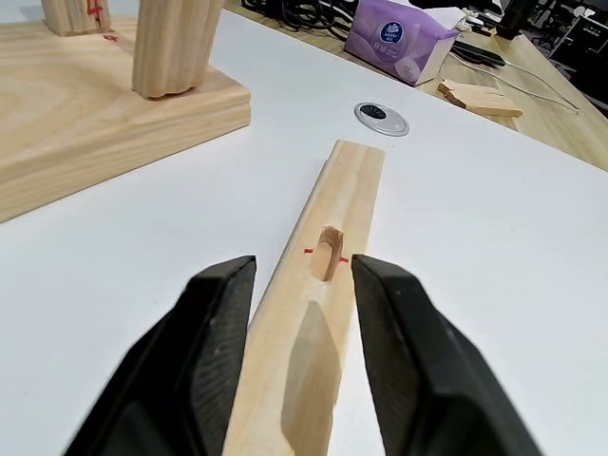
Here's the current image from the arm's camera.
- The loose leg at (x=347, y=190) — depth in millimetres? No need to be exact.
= 169
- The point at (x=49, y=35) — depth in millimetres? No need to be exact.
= 186
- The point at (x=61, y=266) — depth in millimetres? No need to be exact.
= 120
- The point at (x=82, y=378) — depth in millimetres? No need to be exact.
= 99
